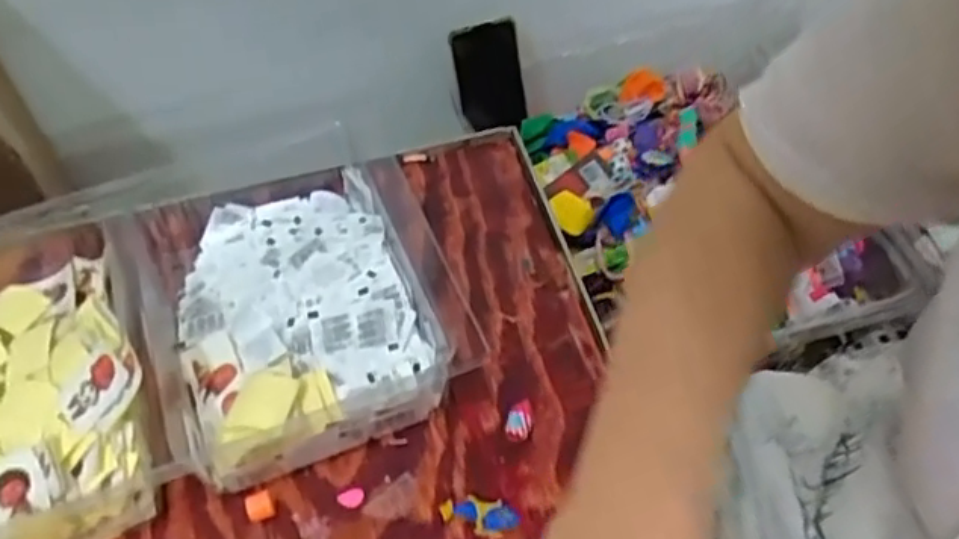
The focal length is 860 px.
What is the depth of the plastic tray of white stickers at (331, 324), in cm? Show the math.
Edges: (155, 378), (468, 300)
Actual size ≈ 18.5 cm
Size in pixels = √((468 - 155)² + (378 - 300)²) = 323 px
Depth = focal length · actual size / size in pixels = 860 · 18.5 / 323 = 49.3 cm
